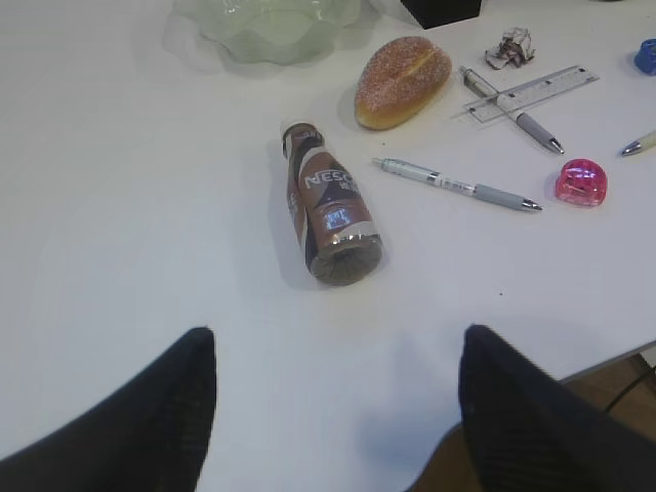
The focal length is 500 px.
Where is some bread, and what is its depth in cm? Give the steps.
Location: (406, 72)
Edges: (358, 121), (434, 45)
Size in the image = √((434 − 358)² + (121 − 45)²) = 107 px
True size ≈ 10.0 cm
Depth = focal length × true size ÷ size in the image = 500 × 10.0 ÷ 107 = 46.7 cm
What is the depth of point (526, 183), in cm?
44.0
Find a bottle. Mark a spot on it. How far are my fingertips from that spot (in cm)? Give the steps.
Where the fingertips would meet: at (338, 362), depth ≈ 12.0 cm
Bottle: at (340, 243), depth ≈ 34.7 cm
Ahead = object depth − fingertip depth = 34.7 − 12.0 = 22.7 cm
Right of the fingertips ≈ 0.6 cm
Down from the fingertips ≈ -2.2 cm
Total distance = √(ahead² + right² + down²) = √(22.7² + 0.6² + (-2.2)²) = 22.8 cm
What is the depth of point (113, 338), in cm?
37.1
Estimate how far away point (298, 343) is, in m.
0.361
